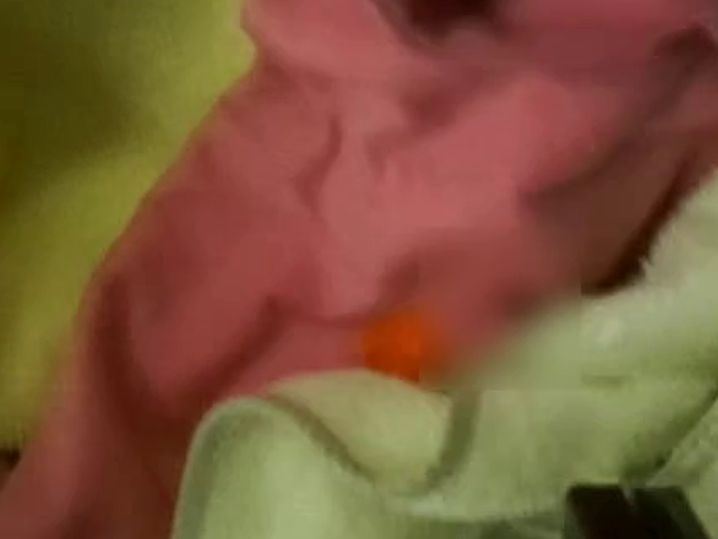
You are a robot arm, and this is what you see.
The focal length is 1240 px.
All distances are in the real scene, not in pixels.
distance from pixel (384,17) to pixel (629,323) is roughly 6.7 cm
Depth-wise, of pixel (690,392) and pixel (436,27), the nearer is pixel (436,27).
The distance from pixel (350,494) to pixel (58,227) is 8.5 cm.
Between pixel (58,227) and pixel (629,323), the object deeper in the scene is pixel (58,227).
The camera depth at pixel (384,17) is 15.1 cm.
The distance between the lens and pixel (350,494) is 20.1 cm.
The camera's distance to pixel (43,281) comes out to 24.1 cm.
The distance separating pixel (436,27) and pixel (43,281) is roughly 11.3 cm.
